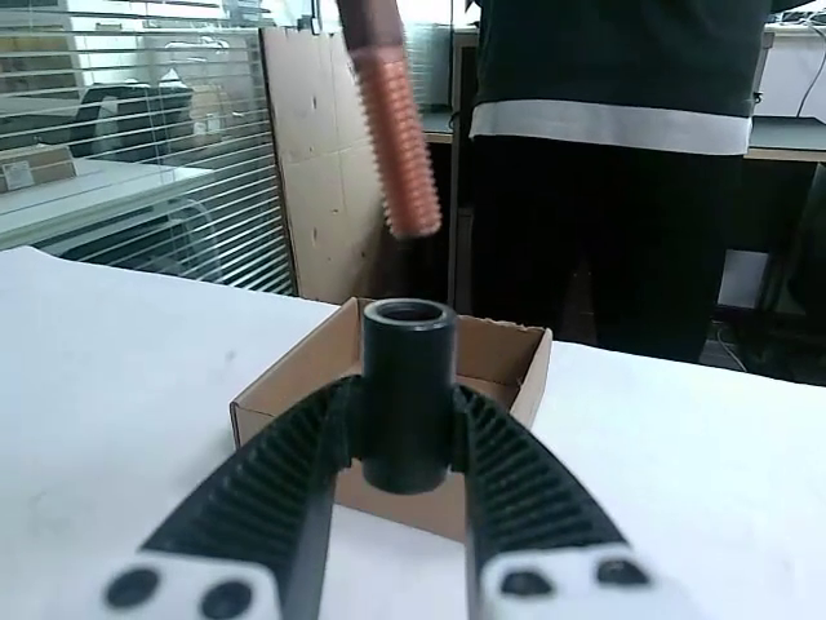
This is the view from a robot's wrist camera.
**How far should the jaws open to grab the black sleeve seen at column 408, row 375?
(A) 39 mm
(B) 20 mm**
(B)

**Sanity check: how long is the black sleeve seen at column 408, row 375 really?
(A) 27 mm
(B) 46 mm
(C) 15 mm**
(B)

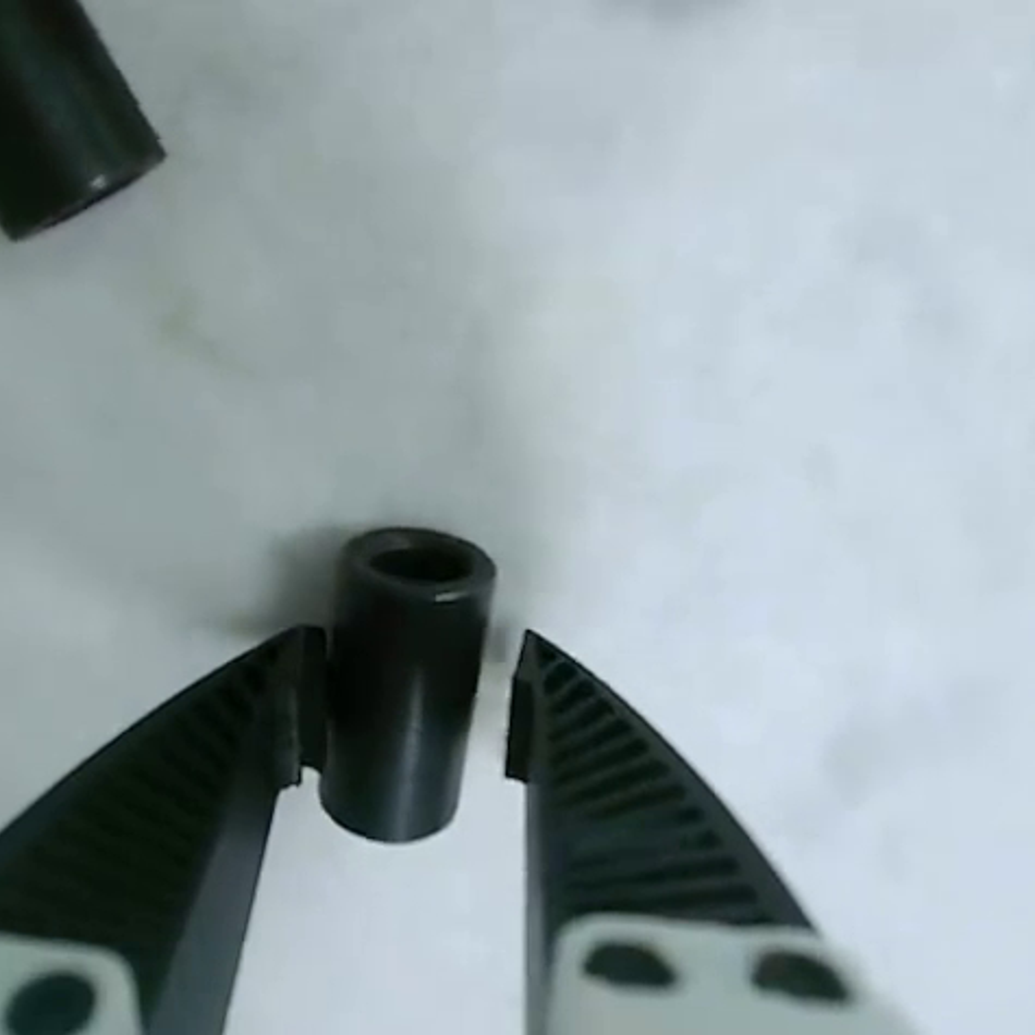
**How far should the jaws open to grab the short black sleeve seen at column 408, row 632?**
20 mm

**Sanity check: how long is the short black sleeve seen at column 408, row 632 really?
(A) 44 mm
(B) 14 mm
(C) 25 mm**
(A)

